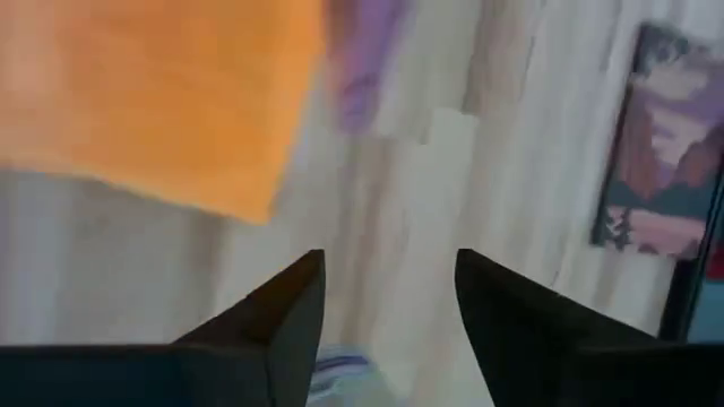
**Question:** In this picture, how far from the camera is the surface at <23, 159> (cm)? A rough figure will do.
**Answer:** about 20 cm

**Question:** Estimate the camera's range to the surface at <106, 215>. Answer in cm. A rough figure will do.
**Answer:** about 22 cm

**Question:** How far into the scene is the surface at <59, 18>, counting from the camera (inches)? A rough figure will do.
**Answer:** about 8 in

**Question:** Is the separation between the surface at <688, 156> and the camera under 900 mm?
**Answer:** yes

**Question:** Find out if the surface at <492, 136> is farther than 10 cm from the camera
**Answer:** yes

